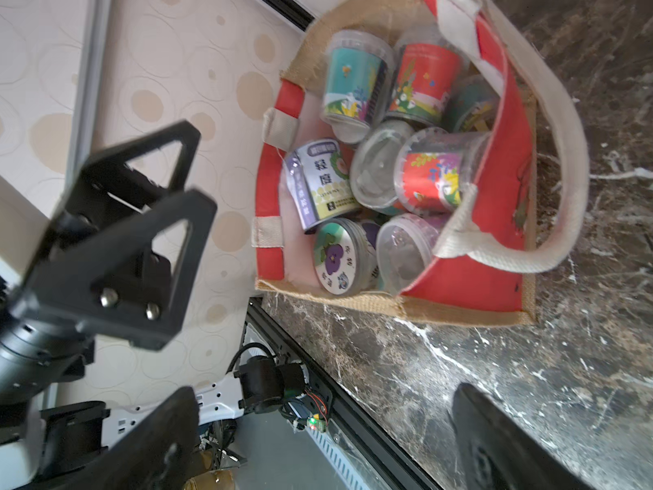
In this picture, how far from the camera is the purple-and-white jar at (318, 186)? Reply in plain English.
The purple-and-white jar at (318, 186) appears at a camera distance of 29.3 centimetres.
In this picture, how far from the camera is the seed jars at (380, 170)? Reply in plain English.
In camera coordinates, the seed jars at (380, 170) has a depth of 27.6 centimetres.
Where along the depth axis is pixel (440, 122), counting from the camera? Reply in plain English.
From where the picture was taken, pixel (440, 122) is about 25.8 centimetres away.
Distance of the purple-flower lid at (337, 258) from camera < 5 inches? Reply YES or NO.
NO
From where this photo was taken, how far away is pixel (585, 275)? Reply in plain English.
The distance from the camera to pixel (585, 275) is 27.7 centimetres.
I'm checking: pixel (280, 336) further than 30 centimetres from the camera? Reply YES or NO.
YES
